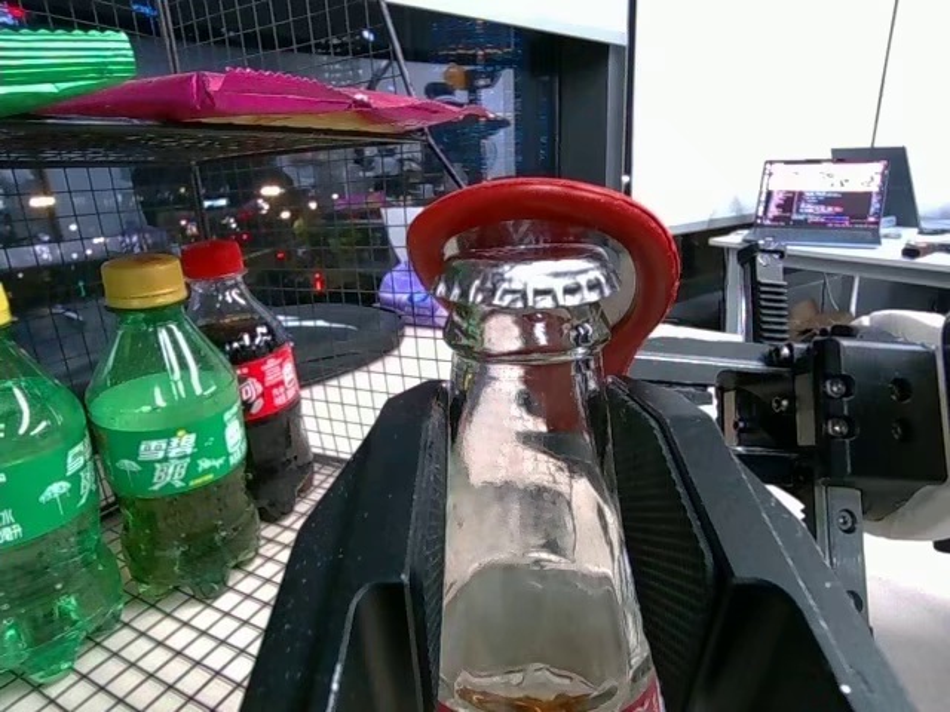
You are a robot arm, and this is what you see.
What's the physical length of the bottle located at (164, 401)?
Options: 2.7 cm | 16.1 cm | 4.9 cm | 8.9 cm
16.1 cm
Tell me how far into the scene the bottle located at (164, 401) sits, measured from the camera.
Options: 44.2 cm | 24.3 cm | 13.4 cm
24.3 cm
